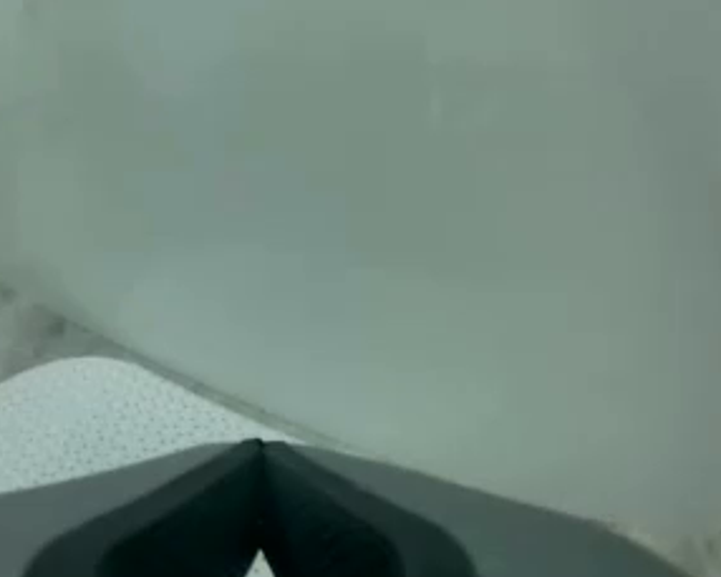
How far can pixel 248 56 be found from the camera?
0.253 m

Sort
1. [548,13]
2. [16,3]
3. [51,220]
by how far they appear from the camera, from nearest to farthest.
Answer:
1. [548,13]
2. [16,3]
3. [51,220]

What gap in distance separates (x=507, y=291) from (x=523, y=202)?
7.2 centimetres

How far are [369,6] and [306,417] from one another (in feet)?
1.419

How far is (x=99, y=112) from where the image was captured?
0.316m

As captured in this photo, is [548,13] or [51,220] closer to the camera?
[548,13]

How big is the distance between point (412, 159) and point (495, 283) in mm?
115

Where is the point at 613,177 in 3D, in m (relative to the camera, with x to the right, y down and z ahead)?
(0.171, -0.069, 0.235)

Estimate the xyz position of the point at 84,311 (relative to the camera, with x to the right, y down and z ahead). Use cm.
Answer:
(-45.9, 4.7, 53.1)

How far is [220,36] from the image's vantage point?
9.77 inches

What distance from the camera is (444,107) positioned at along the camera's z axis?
0.243m

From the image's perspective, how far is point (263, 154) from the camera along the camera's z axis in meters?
0.298

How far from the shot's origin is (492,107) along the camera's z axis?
0.234m

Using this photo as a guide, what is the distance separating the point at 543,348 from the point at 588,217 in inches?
4.57

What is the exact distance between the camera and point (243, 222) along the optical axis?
34.3cm

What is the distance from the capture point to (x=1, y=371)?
0.464 metres

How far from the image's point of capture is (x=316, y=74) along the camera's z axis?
0.251m

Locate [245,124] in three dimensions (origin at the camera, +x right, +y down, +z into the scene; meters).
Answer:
(-0.091, -0.136, 0.286)

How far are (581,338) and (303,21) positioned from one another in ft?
1.055

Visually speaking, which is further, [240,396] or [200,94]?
[240,396]

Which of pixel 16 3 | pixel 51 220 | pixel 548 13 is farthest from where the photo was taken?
pixel 51 220

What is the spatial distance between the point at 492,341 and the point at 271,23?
1.016 feet
